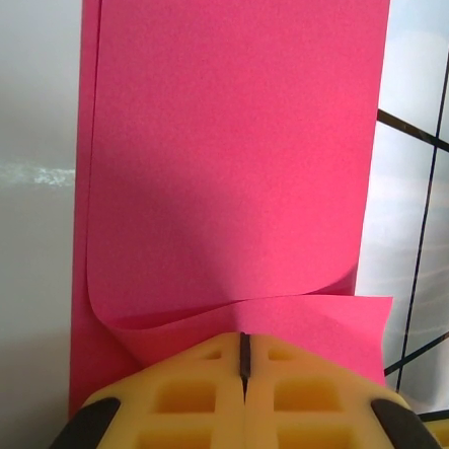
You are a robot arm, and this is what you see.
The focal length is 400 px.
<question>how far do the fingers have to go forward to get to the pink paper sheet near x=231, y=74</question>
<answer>Close to 2.0 cm.</answer>
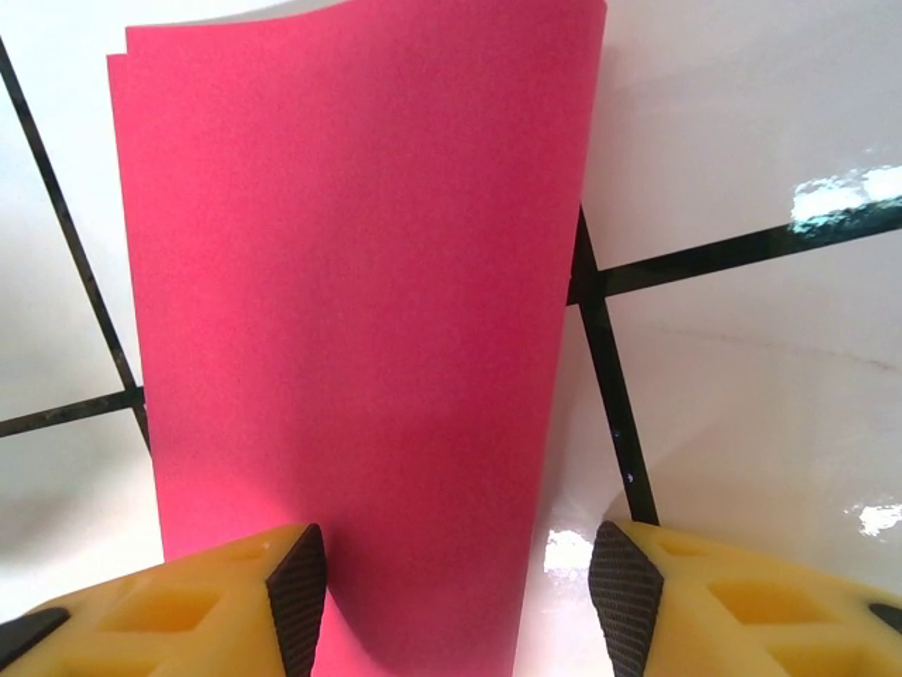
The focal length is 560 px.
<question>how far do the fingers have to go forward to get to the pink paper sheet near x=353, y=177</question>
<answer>Close to 2.0 cm.</answer>
